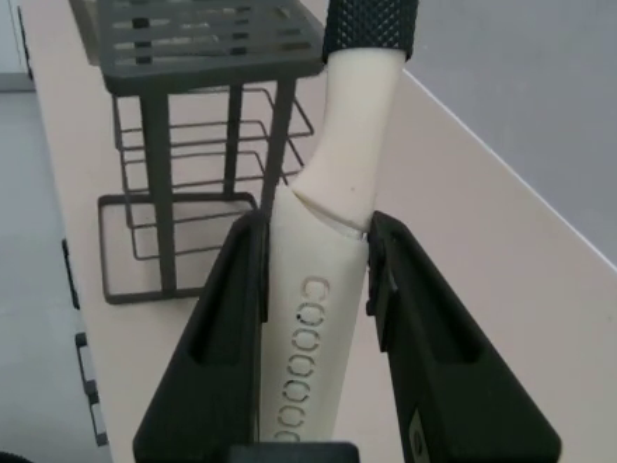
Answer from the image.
Is point (292, 38) less than 420 mm out from the lens?
Answer:
yes
Is point (575, 21) less than 1000 mm out from the lens?
Answer:
yes
Is point (532, 329) less than 200 mm out from the lens?
Answer:
no
Is point (20, 112) less than 600 mm out from the lens?
Answer:
no
Is point (483, 136) less than 1000 mm out from the lens?
Answer:
yes
Is point (480, 229) less than 220 mm out from the lens?
Answer:
no
